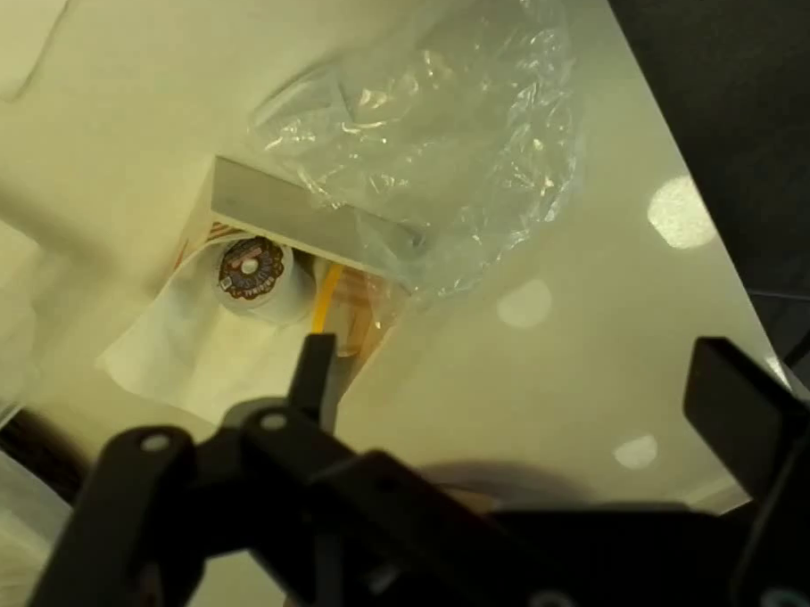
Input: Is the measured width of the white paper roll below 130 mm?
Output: yes
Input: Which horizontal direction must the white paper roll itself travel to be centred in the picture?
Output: right
